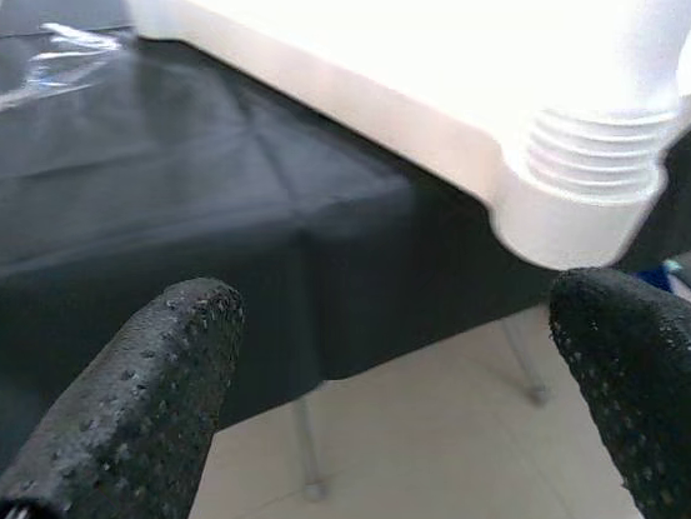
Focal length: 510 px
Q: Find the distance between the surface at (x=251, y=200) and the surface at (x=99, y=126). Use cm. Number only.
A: 12.8
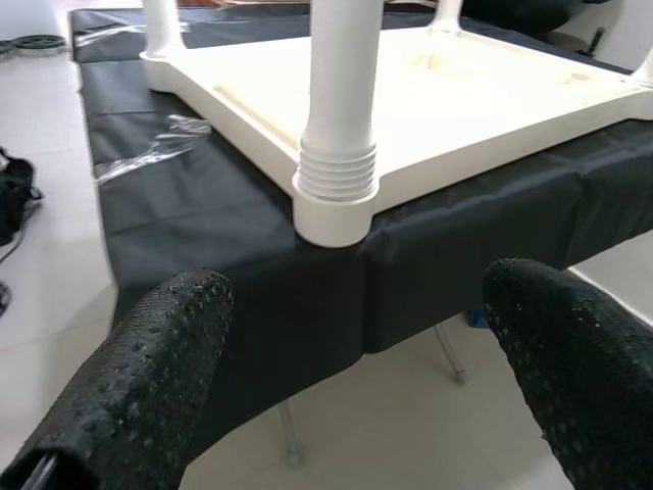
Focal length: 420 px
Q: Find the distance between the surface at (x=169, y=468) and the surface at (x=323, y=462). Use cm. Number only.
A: 89.6
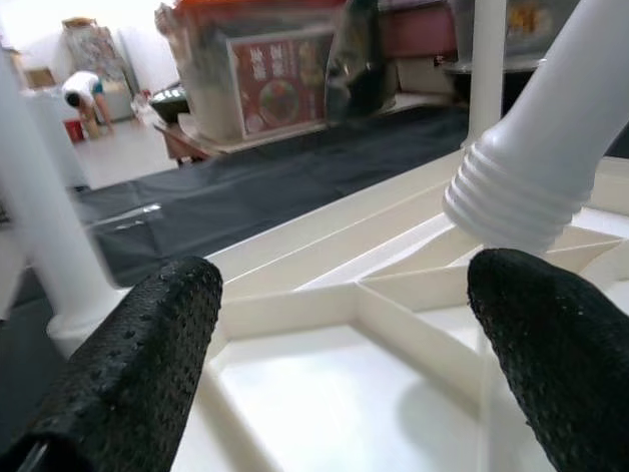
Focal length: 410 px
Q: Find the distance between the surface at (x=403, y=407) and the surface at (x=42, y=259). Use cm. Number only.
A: 22.3
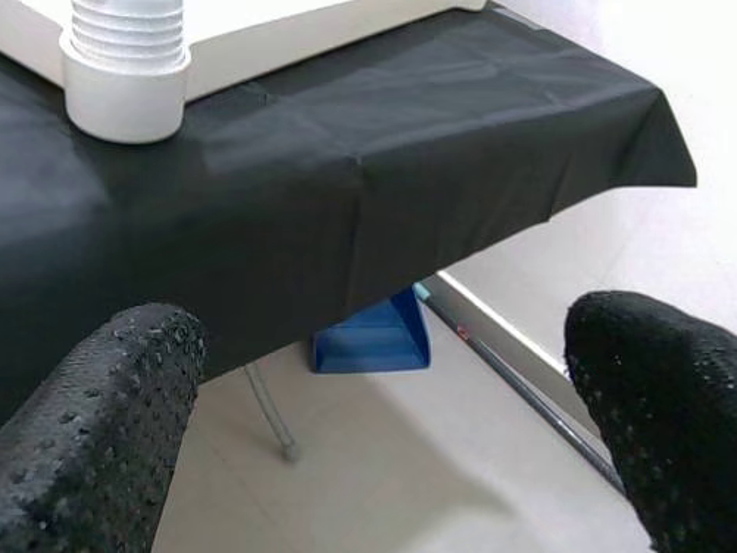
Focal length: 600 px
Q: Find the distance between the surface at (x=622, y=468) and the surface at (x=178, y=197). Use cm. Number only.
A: 20.7
